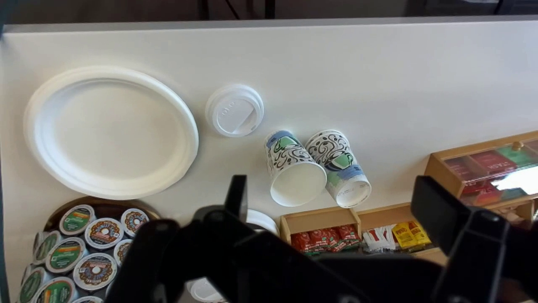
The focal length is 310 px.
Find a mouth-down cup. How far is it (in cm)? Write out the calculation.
Position in the image: (336, 157)
Opposite edges: (320, 131), (356, 204)
Size in pixels = √((356 − 320)² + (204 − 131)²) = 81 px
Real size ≈ 14.0 cm
Distance from the camera = focal length × real size ÷ size in pixels = 310 × 14.0 ÷ 81 = 53.6 cm
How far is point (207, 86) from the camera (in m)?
0.454
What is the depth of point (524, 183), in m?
0.658
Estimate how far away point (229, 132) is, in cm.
49.1
